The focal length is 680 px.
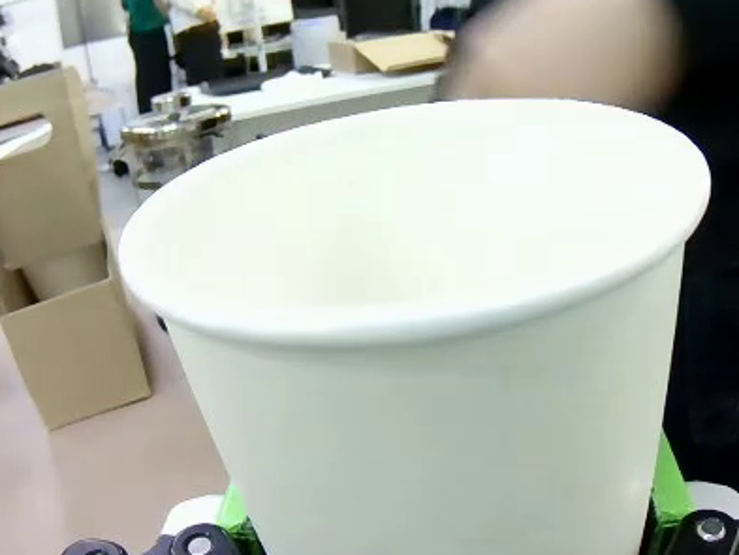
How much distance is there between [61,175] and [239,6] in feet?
15.278

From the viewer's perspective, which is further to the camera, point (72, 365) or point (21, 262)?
point (21, 262)

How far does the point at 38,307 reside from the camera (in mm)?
404

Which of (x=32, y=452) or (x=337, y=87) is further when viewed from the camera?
(x=337, y=87)

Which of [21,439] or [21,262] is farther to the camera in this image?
[21,262]

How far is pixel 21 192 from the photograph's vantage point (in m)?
0.459

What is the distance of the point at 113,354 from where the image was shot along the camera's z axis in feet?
1.450

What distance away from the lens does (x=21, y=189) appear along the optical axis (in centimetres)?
45.8

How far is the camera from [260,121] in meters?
1.521

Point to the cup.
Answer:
[427, 358]

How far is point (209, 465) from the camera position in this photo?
0.386 meters

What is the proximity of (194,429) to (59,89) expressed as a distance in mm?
253

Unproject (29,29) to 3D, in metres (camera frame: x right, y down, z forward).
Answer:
(-3.084, -2.175, 5.333)

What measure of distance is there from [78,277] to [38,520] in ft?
0.737

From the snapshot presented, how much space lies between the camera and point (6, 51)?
1881 mm

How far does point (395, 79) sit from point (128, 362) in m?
1.352

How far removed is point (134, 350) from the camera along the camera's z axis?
1.474ft

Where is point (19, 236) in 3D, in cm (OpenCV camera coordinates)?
(-26.4, -2.9, 47.0)
